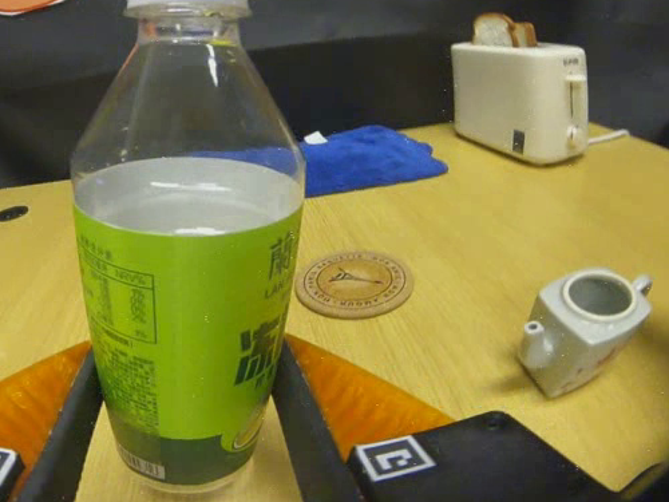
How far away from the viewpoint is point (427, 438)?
0.298ft

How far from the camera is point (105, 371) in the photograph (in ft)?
0.356

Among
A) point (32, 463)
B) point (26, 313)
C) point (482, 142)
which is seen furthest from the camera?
point (482, 142)

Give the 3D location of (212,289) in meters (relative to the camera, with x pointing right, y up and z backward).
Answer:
(-0.027, -0.010, -0.094)

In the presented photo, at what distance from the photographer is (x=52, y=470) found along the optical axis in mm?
69

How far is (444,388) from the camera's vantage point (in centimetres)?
21.8

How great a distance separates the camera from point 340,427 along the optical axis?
0.104 m

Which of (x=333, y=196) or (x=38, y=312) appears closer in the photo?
(x=38, y=312)

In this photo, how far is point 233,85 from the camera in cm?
8.7

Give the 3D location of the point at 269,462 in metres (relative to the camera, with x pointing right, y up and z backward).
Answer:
(-0.019, -0.111, -0.176)

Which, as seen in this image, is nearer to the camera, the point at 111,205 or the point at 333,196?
the point at 111,205

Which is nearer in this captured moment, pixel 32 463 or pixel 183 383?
pixel 32 463

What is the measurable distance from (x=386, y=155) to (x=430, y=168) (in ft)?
0.201

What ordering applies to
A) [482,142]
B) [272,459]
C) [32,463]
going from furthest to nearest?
[482,142]
[272,459]
[32,463]

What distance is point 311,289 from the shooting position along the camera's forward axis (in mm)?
302

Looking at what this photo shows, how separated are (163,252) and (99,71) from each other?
0.594 meters

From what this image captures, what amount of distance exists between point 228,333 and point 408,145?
498 mm

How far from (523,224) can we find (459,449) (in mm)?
327

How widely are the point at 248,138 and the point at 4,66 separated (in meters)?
0.657

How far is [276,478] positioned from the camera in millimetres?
167

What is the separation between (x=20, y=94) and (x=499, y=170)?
2.298 feet

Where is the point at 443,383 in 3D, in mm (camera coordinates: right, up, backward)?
(64, -82, -221)

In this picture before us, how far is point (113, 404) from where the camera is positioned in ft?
0.375
